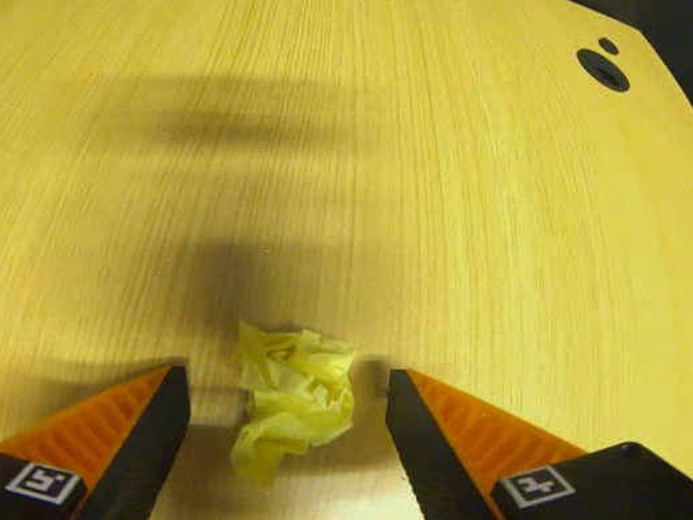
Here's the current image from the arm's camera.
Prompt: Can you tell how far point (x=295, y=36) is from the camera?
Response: 201 millimetres

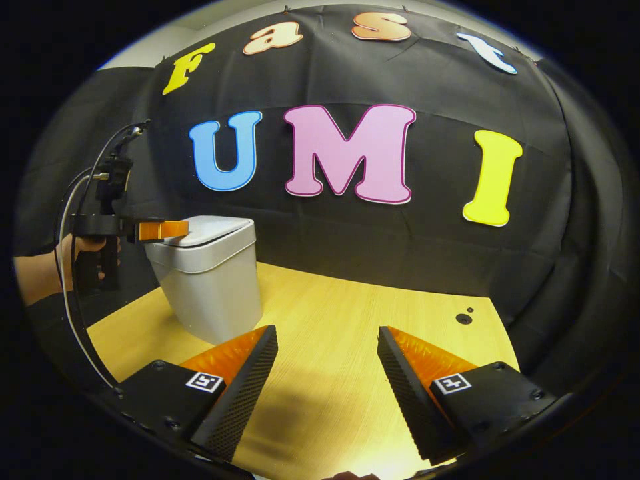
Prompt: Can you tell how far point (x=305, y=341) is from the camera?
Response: 478 millimetres

